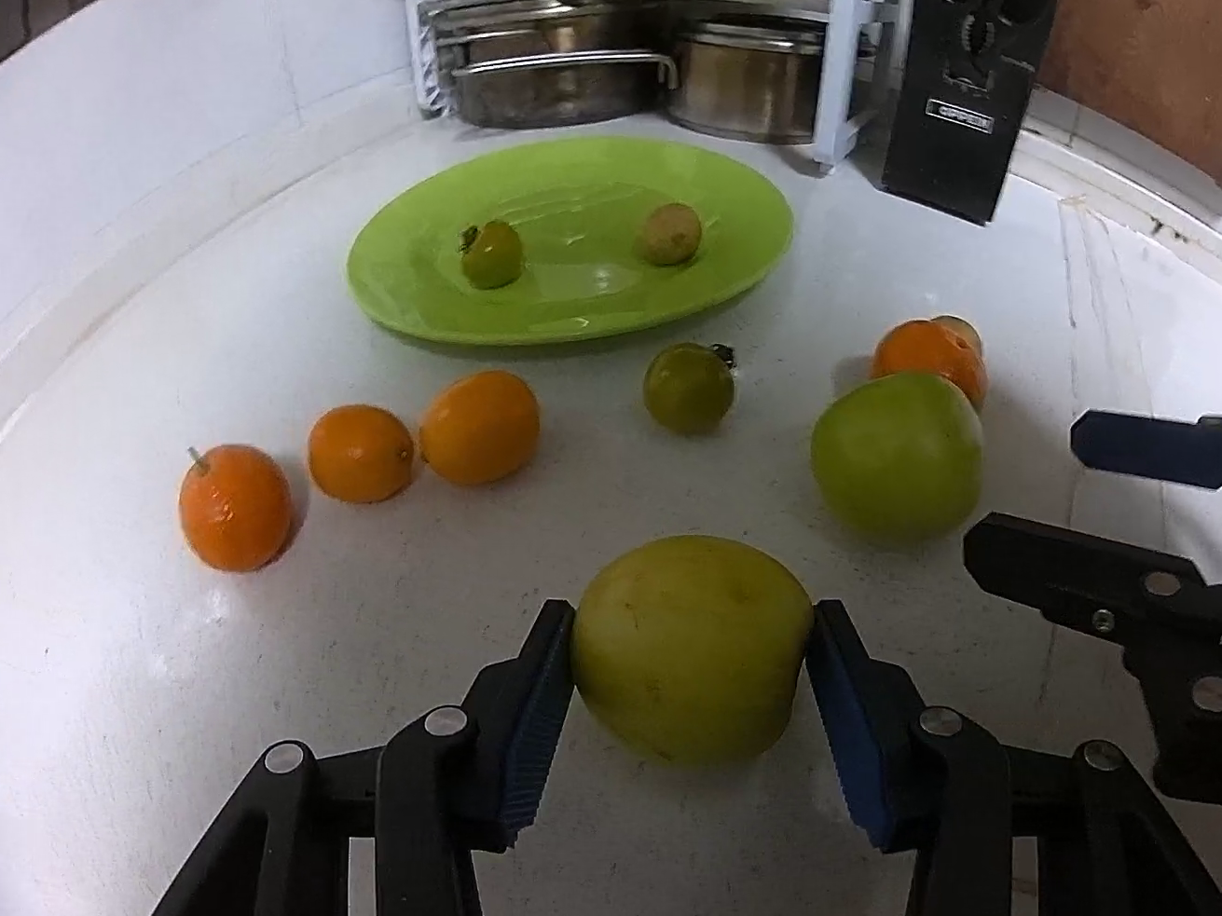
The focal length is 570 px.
Q1. Could you tell me whether the yellow-green round fruit at column 690, row 635 would fit into a gap 1.9cm wide?
A1. nope

Q2. Which is closest to the camera between the yellow-green round fruit at column 690, row 635 and the pot rack at column 861, row 8?
A2. the yellow-green round fruit

Q3. Camera distance of the black knife block at column 969, row 122 (centimeters)? Roughly is fine.
A3. approx. 28cm

